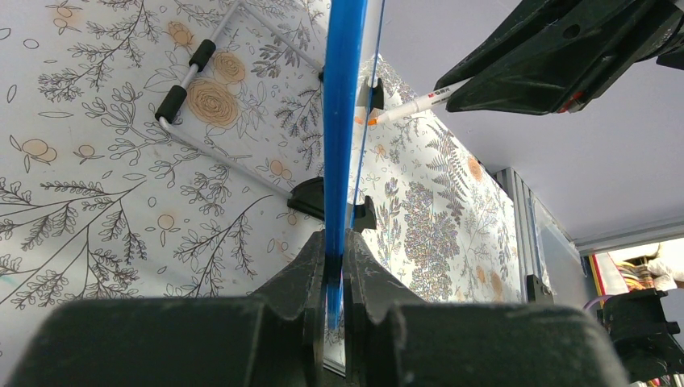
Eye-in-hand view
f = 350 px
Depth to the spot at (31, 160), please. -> Roughly 166 millimetres.
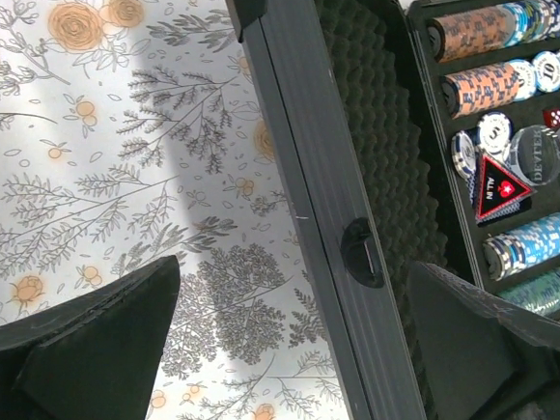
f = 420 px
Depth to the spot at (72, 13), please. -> Roughly 340 millimetres.
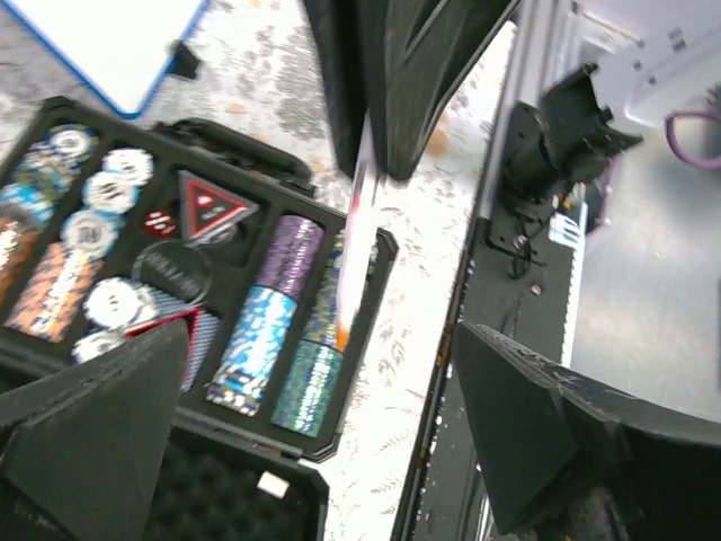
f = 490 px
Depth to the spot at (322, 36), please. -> Roughly 144 millimetres.
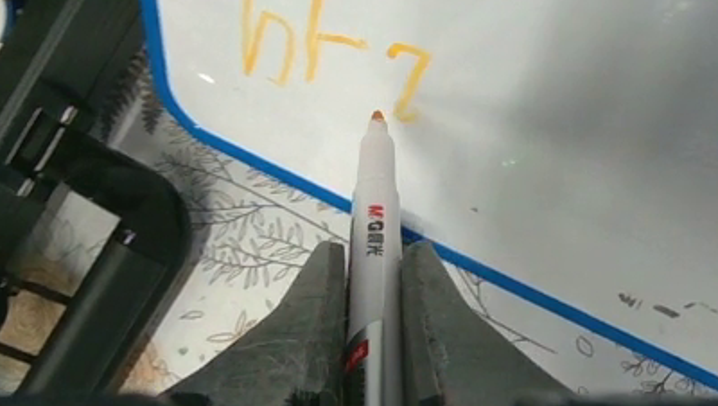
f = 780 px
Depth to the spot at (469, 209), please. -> Roughly 215 millimetres.
